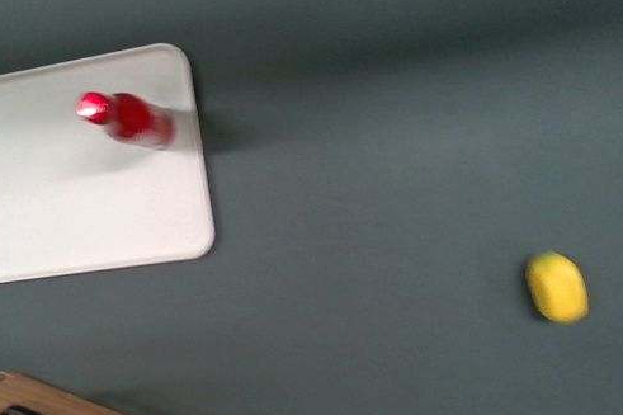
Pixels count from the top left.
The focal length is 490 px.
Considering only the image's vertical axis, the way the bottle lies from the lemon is up.
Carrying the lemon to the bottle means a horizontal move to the left in the frame.
